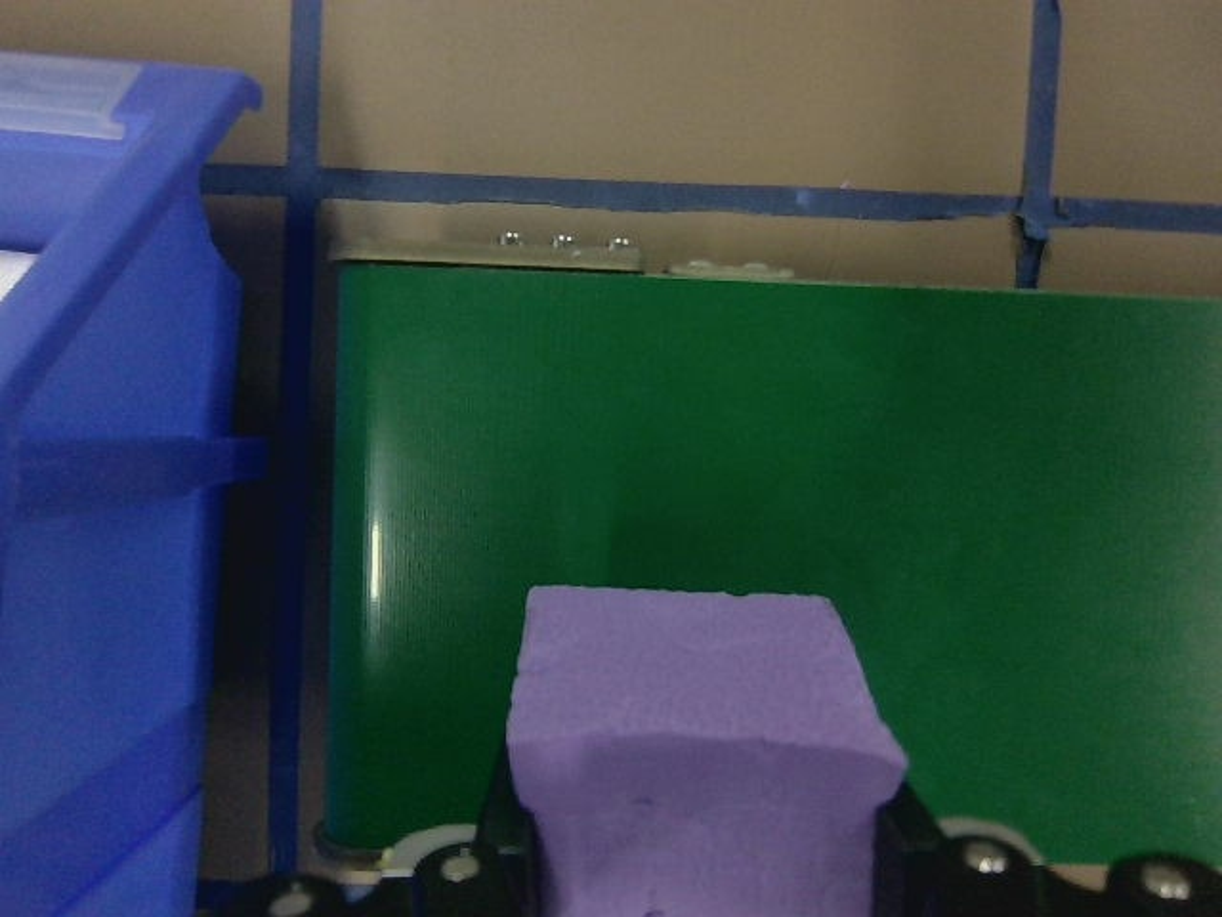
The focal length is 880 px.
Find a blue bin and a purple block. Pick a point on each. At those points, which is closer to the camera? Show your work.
Blue bin: at (121, 453), depth ≈ 21.5 cm
Purple block: at (707, 759), depth ≈ 13.1 cm
Depths: 13.1 < 21.5
Closer to the camera: purple block
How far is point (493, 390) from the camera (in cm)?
22.8
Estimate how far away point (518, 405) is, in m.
0.229
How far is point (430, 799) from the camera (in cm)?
23.0
